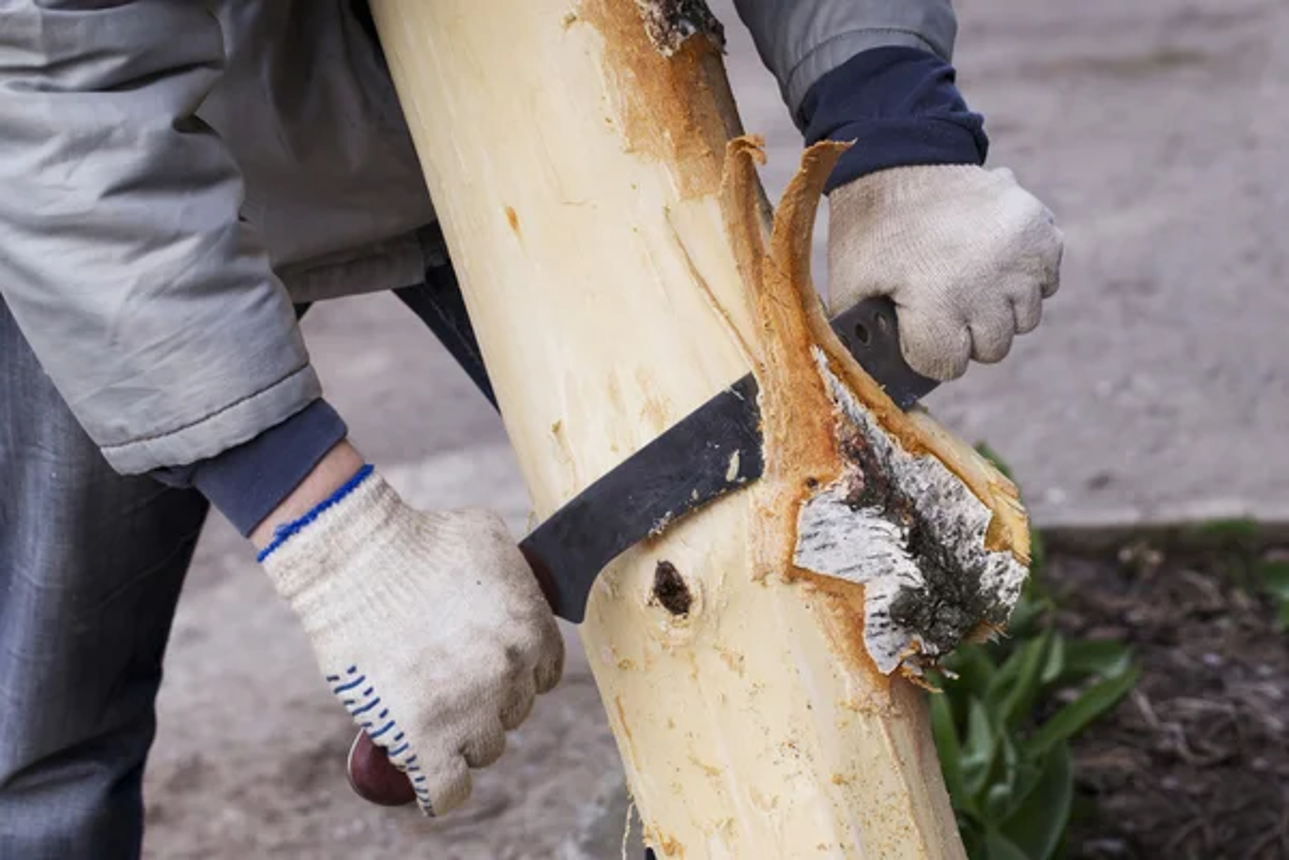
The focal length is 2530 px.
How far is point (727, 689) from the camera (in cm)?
120.5
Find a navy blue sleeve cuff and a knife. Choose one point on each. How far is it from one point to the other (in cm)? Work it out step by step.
Navy blue sleeve cuff: at (263, 465), depth ≈ 123.2 cm
Knife: at (654, 491), depth ≈ 120.2 cm
Offset across the image ≈ 19.1 cm
Depth offset = 123.2 − 120.2 = 3.0 cm
Straight-line distance = √(offset across the image² + depth offset²) = √(19.1² + 3.0²) = 19.3 cm
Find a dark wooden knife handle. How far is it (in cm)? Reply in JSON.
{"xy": [377, 757], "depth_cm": 124.2}
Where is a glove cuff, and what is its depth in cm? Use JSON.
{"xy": [329, 534], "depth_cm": 122.4}
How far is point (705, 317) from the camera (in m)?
1.212
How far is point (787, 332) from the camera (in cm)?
120.5
